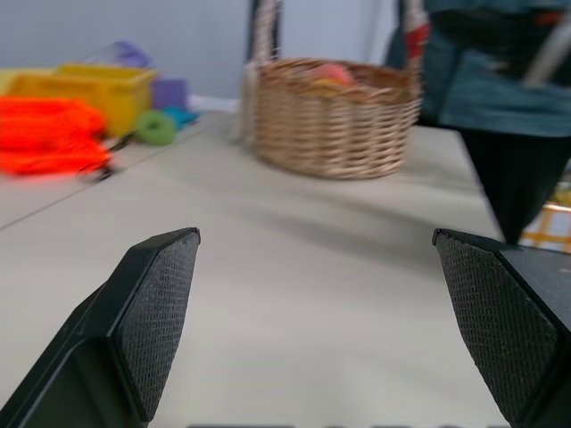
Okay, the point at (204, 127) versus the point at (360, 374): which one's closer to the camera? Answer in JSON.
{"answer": "point at (360, 374)"}
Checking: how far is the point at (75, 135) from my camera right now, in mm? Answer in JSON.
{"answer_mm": 408}
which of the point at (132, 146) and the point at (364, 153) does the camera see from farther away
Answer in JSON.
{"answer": "point at (132, 146)"}
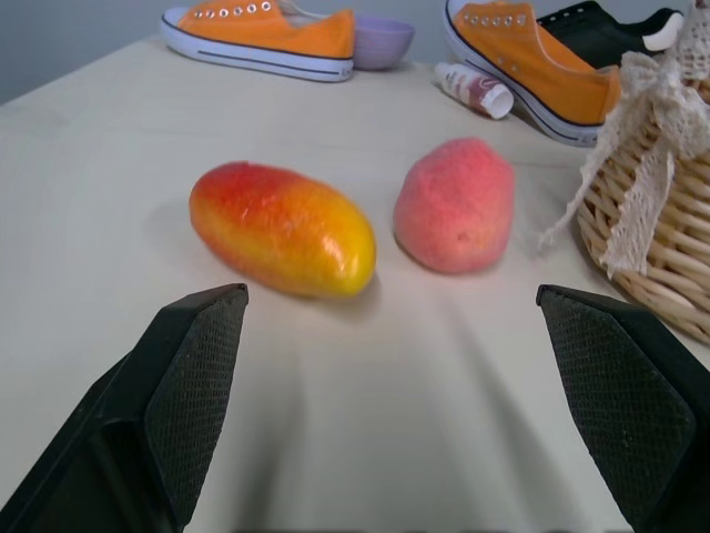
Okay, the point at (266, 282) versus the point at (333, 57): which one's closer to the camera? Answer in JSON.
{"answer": "point at (266, 282)"}
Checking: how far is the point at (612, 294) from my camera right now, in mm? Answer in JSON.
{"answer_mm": 234}
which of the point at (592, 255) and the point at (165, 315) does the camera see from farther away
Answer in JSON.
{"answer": "point at (592, 255)"}
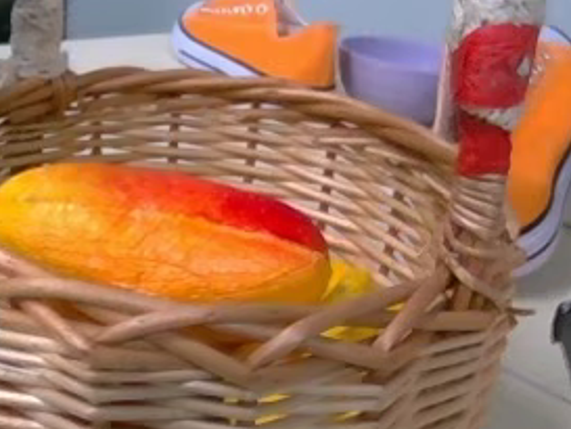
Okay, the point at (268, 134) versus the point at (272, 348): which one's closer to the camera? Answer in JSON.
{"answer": "point at (272, 348)"}
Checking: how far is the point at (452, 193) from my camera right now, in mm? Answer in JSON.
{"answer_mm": 202}
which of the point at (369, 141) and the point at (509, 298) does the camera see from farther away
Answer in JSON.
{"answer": "point at (369, 141)"}
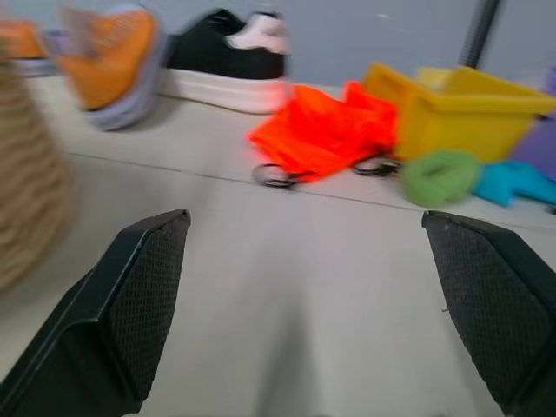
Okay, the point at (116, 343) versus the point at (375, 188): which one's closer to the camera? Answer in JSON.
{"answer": "point at (116, 343)"}
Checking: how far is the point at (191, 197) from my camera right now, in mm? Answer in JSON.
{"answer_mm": 264}
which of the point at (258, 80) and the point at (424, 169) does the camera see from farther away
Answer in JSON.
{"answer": "point at (258, 80)"}
